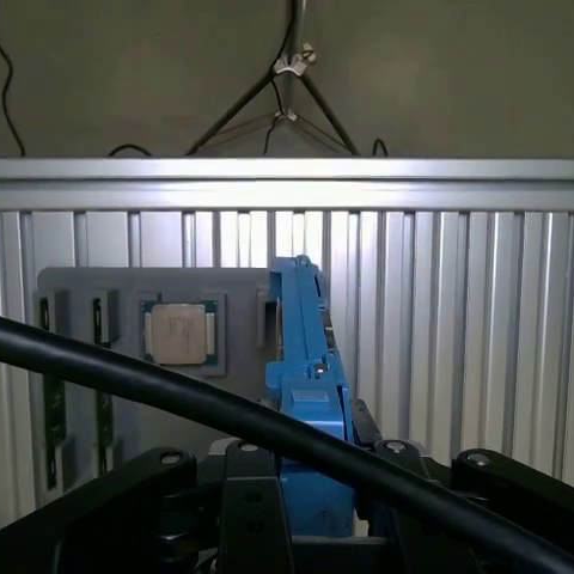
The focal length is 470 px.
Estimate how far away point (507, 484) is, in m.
0.095
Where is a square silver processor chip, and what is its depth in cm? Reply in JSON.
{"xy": [175, 325], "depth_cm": 32.4}
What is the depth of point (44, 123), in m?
1.154
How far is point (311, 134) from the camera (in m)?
1.075
